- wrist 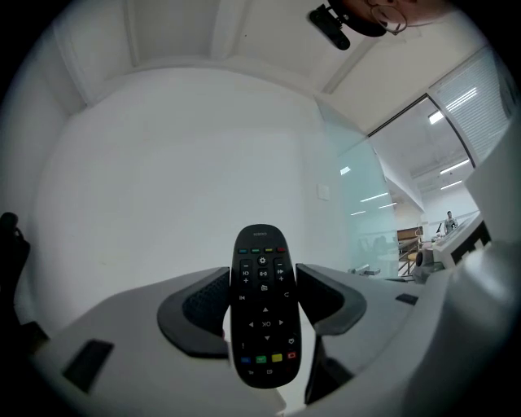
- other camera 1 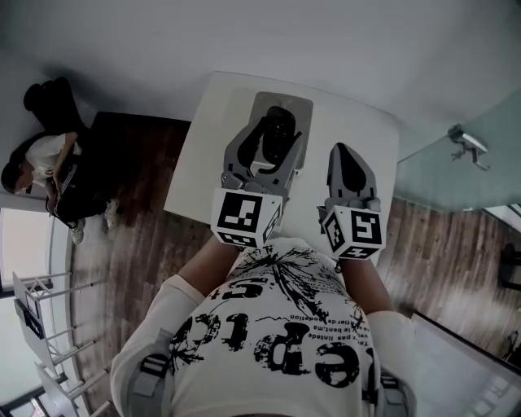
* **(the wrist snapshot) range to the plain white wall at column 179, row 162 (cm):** 44.3
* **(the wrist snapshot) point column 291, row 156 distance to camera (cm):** 61.8
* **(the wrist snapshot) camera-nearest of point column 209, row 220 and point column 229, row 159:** point column 209, row 220
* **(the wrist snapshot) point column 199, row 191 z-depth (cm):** 44.6
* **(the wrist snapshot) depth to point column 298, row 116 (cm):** 73.5
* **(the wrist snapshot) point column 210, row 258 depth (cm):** 40.4
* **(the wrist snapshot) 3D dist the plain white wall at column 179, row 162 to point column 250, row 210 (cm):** 36.3
